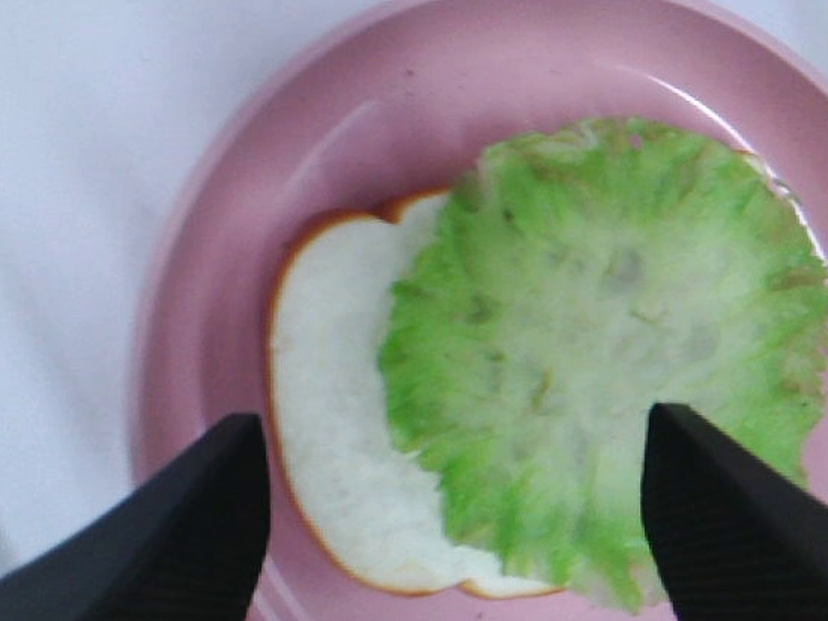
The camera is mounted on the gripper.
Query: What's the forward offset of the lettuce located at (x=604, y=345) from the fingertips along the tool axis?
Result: Moving straight along its axis, the tool tip reaches the level of the lettuce located at (x=604, y=345) after 5.8cm.
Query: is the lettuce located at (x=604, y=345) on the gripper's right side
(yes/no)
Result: yes
